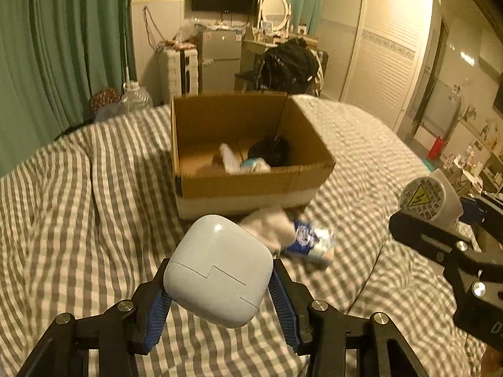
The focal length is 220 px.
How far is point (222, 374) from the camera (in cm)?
18.8
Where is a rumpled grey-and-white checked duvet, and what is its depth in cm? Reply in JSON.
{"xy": [69, 214], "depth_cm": 24.0}
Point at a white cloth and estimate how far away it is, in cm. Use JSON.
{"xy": [271, 228], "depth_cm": 27.0}
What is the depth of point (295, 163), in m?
0.38
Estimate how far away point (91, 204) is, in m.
0.29
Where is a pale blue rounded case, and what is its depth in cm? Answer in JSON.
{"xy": [217, 271], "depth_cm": 8.9}
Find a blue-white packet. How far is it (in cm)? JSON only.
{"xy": [312, 242], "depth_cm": 28.6}
